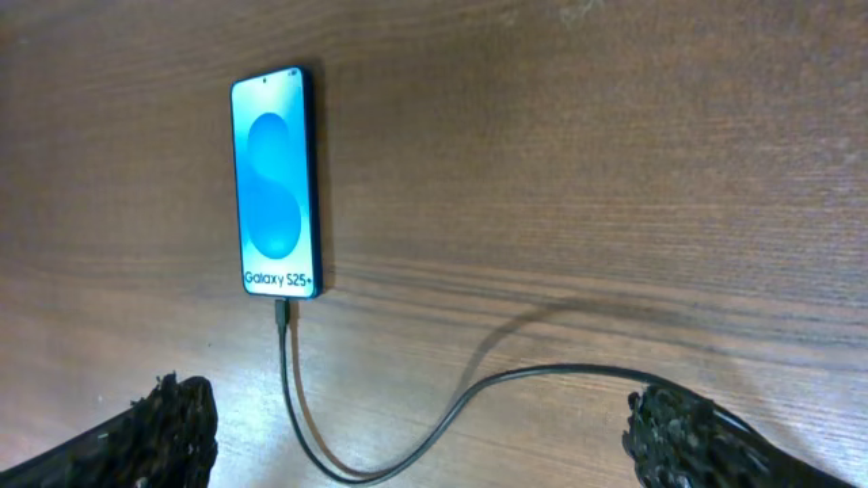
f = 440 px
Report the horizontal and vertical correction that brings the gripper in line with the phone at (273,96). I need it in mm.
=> Left: 110 millimetres and up: 37 millimetres
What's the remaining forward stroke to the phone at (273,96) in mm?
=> 246 millimetres
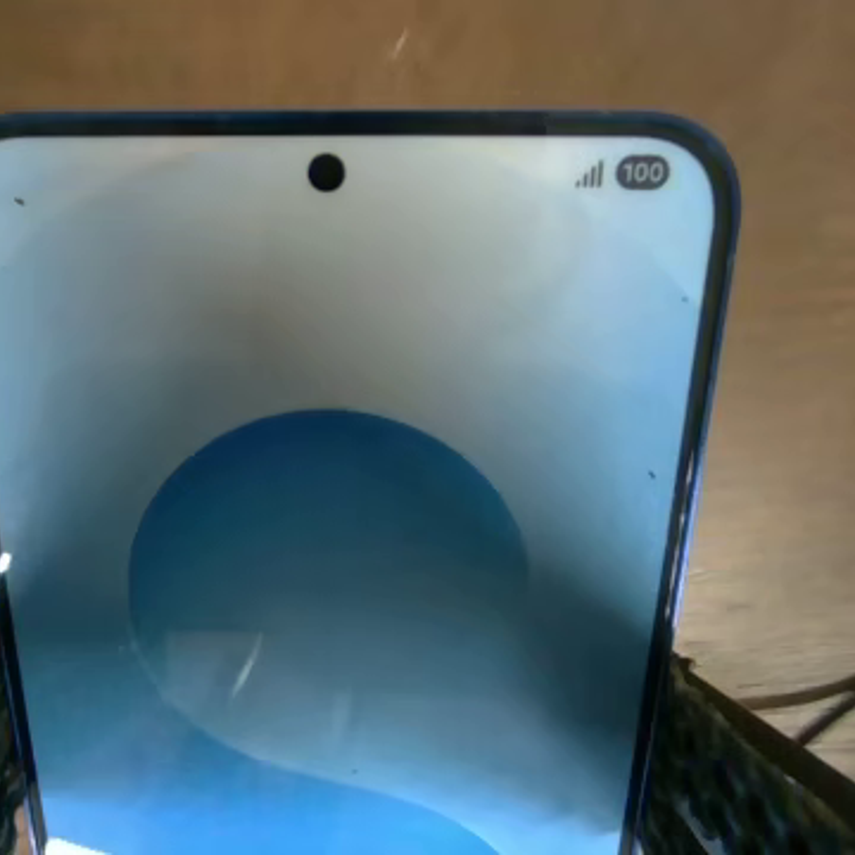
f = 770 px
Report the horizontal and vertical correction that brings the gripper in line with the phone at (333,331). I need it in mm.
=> Left: 0 millimetres and up: 48 millimetres
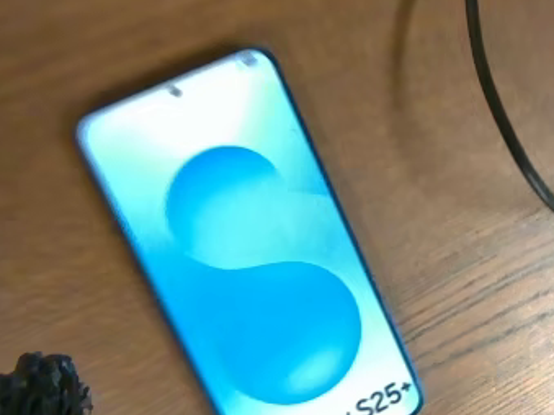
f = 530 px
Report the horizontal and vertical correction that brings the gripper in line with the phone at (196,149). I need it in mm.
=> Left: 51 millimetres and up: 6 millimetres
